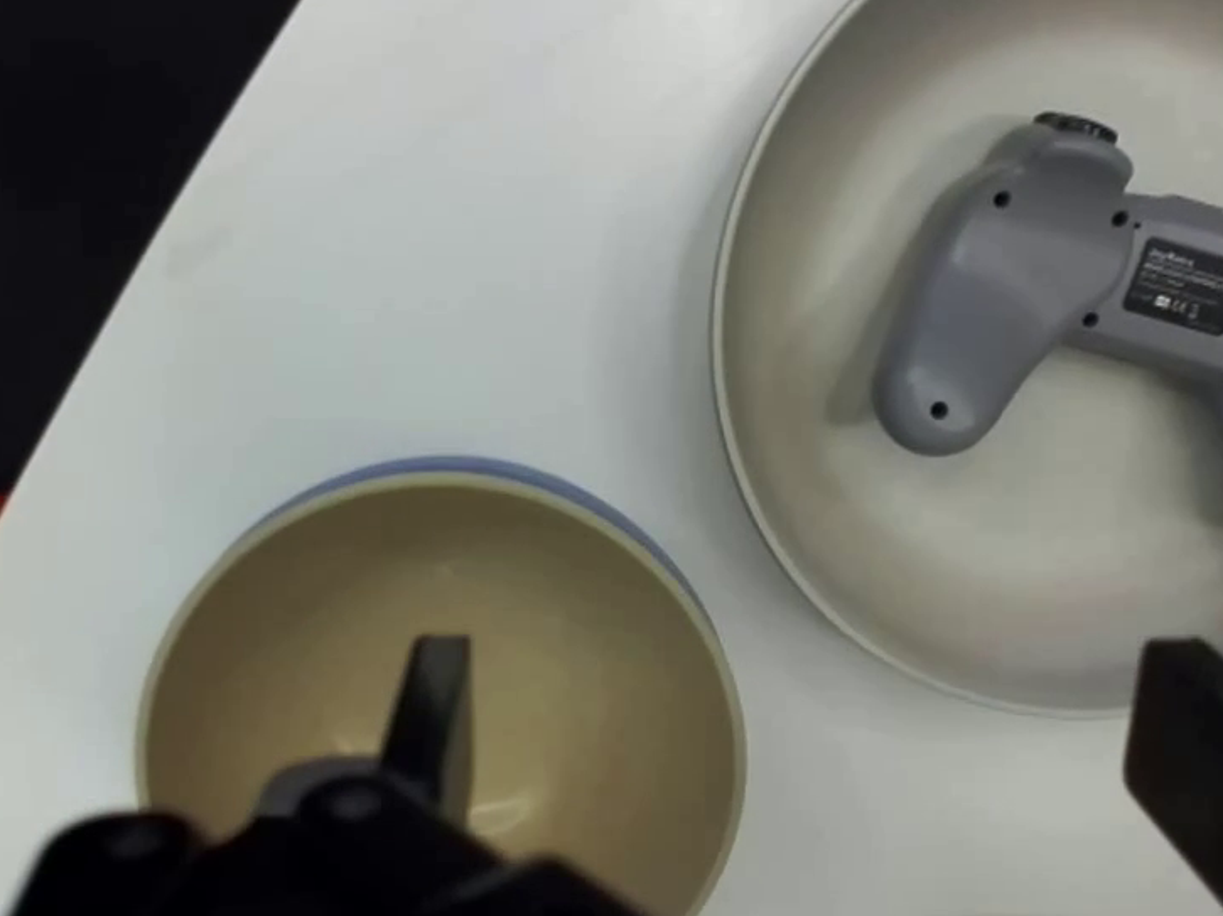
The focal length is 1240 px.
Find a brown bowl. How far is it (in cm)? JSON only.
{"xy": [587, 660], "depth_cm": 36.0}
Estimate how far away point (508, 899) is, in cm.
9.4
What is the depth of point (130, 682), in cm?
39.5
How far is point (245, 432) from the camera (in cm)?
37.5
